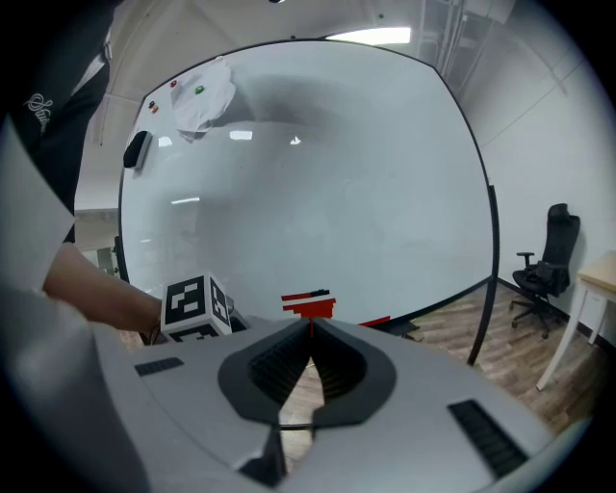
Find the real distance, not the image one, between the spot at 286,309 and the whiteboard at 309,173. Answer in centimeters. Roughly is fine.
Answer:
Estimated: 27cm.
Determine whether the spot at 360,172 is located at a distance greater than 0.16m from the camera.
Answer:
yes
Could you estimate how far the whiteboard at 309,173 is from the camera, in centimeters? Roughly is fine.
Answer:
I'd estimate 26cm.
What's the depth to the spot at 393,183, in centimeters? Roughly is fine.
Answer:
It's about 27cm away.
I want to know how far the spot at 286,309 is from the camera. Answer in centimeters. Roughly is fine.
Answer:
I'd estimate 27cm.
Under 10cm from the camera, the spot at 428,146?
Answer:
no
